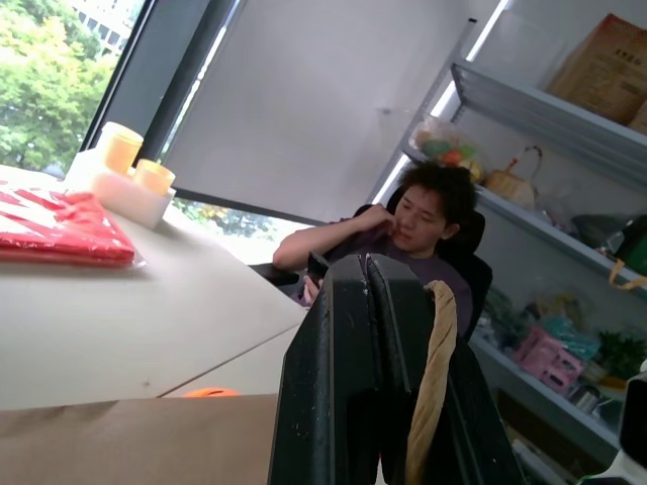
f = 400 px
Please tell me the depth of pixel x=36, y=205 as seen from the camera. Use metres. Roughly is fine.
0.46 metres.
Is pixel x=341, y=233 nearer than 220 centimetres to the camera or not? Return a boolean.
True
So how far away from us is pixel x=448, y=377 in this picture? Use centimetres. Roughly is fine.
6 centimetres.
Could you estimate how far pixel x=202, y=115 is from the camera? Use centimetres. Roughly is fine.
103 centimetres.
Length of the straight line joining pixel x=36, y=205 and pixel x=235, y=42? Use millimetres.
711 millimetres.
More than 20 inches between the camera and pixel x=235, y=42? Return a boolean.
True
